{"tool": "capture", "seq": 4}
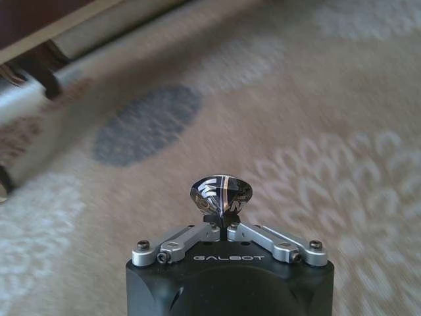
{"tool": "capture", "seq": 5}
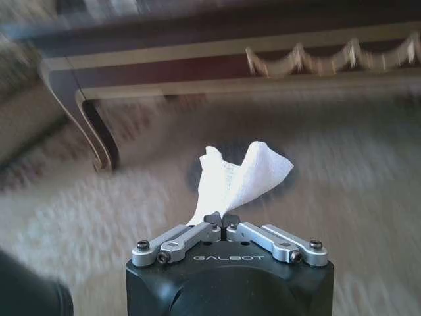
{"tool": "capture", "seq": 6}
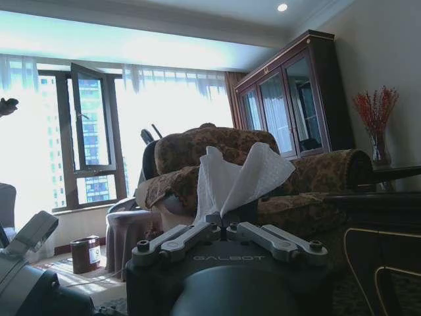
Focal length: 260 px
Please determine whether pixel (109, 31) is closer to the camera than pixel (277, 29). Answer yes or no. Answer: Yes.
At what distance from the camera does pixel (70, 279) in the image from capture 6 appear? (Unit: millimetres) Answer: 1866
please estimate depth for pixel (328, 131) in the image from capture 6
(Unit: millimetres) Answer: 2636
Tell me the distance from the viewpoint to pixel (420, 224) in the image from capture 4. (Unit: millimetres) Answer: 337
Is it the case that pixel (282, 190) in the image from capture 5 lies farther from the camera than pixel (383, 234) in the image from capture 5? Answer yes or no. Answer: Yes.
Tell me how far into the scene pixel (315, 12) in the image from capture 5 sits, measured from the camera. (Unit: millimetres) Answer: 480
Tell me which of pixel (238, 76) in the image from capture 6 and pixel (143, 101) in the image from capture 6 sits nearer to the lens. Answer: pixel (143, 101) in the image from capture 6
